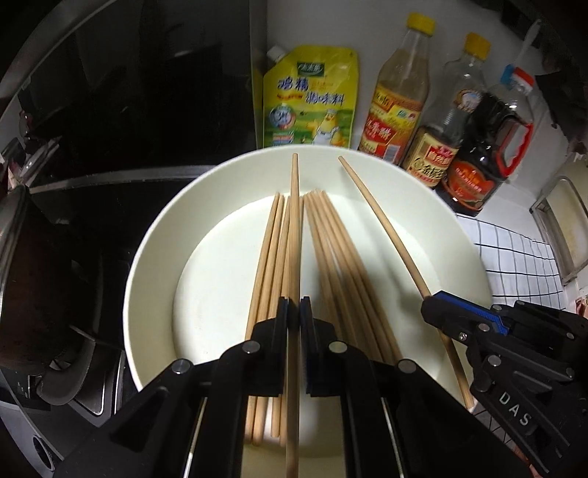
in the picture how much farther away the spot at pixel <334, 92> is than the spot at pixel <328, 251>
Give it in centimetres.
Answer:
3.4 cm
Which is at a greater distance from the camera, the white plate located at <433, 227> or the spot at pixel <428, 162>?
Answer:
the spot at pixel <428, 162>
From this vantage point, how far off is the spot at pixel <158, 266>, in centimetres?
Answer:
16.1 cm
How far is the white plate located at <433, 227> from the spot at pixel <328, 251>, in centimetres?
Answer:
11.3 cm
